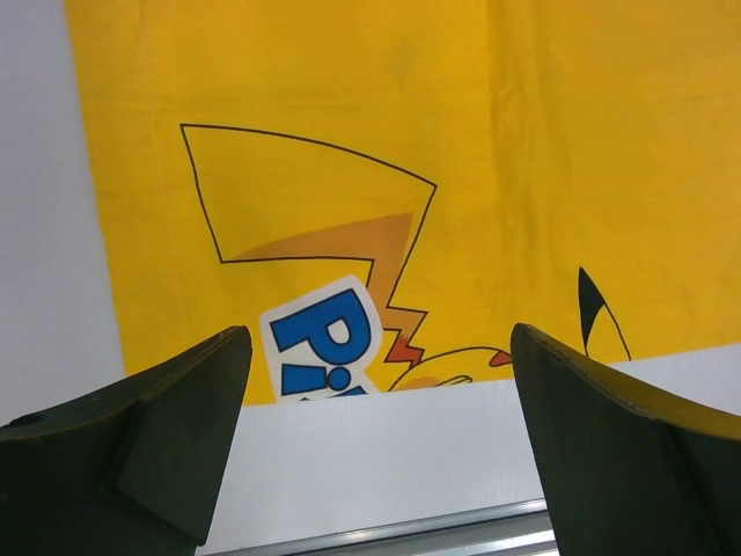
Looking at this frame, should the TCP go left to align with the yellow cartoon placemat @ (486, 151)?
No.
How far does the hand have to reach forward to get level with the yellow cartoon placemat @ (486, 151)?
18.7 cm.
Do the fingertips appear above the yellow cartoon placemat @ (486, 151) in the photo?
No.
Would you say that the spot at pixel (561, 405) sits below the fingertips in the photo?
Yes.
